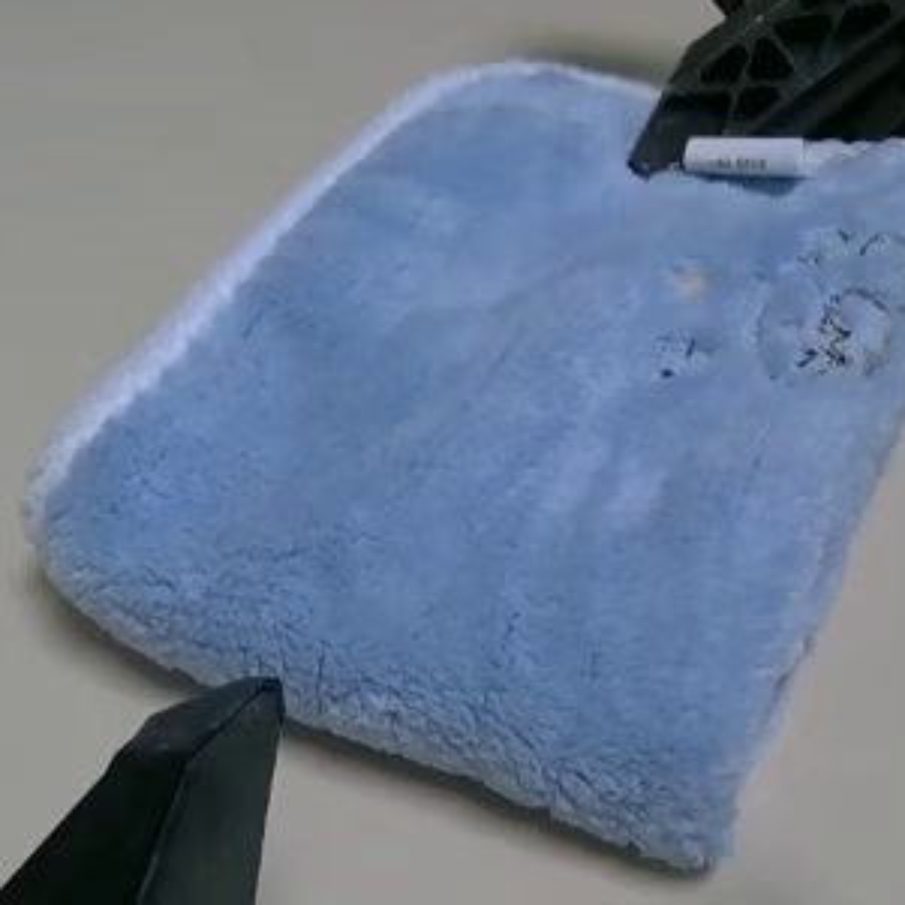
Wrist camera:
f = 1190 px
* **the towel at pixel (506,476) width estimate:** 13.5 centimetres.
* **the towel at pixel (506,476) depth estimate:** 20.9 centimetres.
